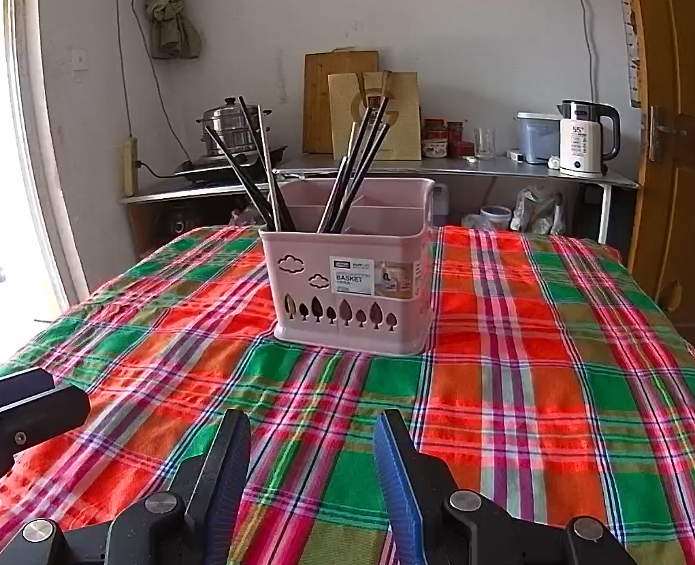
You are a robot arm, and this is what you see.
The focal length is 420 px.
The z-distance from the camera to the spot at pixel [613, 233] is 1223 millimeters.
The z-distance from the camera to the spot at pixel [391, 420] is 112 millimeters.
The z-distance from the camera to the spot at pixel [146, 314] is 464 millimeters.
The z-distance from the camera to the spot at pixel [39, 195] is 1158 millimeters.
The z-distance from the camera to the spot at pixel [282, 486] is 238 millimeters.
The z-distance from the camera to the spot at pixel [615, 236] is 1226 millimeters.
